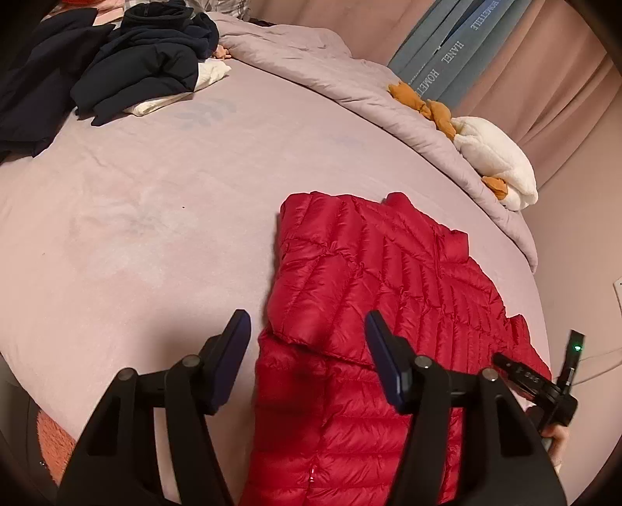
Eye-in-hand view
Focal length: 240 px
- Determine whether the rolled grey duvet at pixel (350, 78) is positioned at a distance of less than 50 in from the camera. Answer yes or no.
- Yes
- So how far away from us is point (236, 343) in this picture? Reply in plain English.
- It's roughly 3.6 in from the lens.
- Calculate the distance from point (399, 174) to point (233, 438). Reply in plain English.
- I'd say 21.0 in.
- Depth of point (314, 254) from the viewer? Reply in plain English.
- 8.6 in or so.
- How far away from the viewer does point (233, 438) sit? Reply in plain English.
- The depth is 5.5 in.
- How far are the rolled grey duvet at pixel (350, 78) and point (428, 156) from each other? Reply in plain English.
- It comes to 13.8 in.
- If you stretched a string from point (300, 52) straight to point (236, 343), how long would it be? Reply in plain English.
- Best guess: 33.7 in.
